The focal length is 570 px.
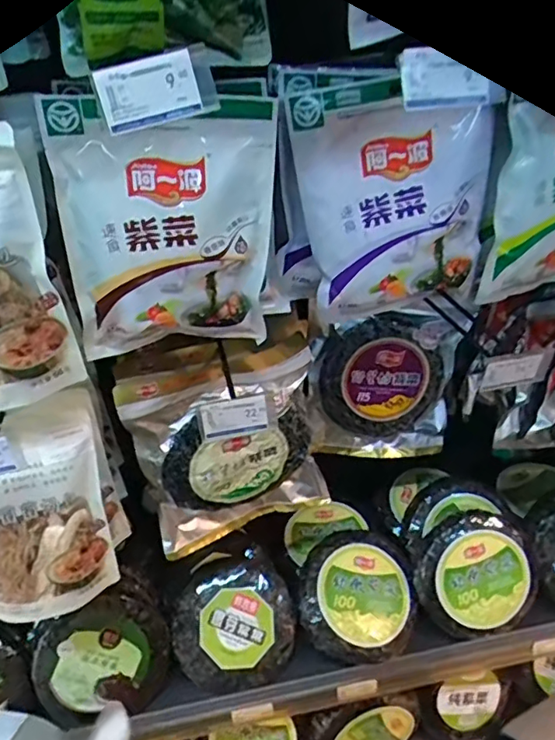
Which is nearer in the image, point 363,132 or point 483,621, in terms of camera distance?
point 363,132

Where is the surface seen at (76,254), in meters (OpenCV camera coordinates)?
(-0.196, -0.112, 0.553)

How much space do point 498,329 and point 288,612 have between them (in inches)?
23.76

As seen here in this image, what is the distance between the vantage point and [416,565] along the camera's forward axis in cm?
100.5

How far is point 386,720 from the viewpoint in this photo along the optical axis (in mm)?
1077

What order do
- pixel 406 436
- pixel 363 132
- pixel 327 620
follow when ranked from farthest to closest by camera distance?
pixel 406 436 > pixel 327 620 > pixel 363 132

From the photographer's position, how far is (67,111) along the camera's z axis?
0.49m

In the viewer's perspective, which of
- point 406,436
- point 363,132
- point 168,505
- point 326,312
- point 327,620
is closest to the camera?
point 363,132

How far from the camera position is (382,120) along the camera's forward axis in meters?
0.54

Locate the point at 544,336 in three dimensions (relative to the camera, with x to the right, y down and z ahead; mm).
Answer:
(416, -53, 884)

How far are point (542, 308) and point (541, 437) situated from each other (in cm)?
20.0

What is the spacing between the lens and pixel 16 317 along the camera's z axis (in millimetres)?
542

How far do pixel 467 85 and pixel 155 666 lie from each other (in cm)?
91.6

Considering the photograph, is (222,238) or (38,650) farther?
(38,650)

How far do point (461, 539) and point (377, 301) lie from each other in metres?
0.53

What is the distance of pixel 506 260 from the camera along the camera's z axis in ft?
2.13

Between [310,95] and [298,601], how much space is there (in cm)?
77.3

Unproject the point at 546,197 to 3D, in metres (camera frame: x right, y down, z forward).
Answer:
(0.279, -0.179, 0.589)

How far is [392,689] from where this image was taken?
40.89 inches

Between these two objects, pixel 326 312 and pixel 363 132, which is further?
pixel 326 312

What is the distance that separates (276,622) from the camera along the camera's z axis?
96.7 cm

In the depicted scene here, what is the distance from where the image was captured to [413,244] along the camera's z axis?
0.60m

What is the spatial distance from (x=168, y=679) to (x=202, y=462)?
1.376 ft
